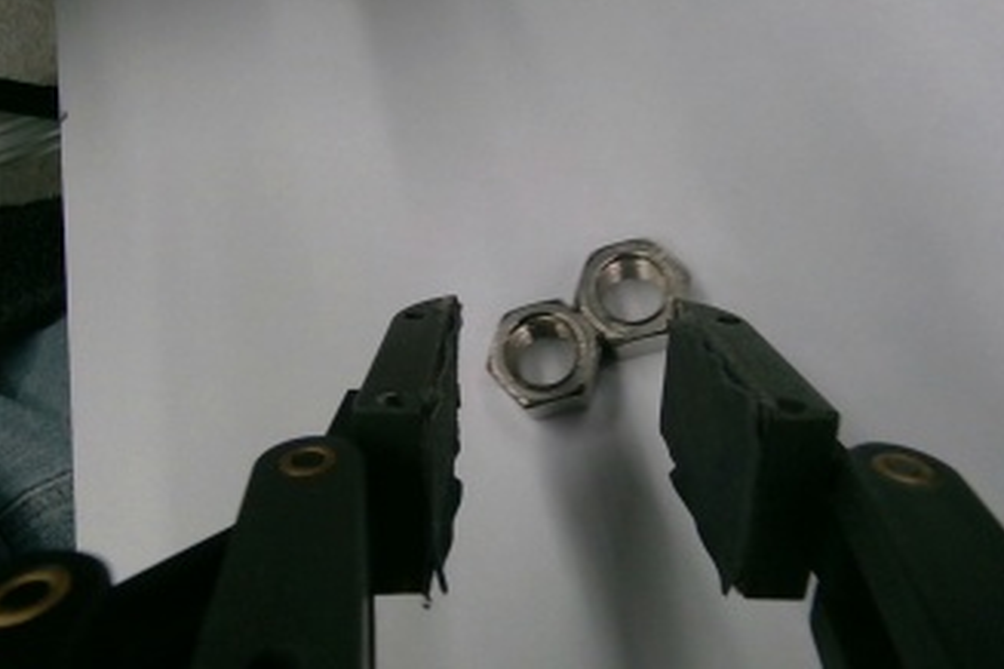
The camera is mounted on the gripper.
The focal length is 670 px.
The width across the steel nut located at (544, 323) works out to two centimetres.
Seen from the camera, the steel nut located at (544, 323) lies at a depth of fourteen centimetres.
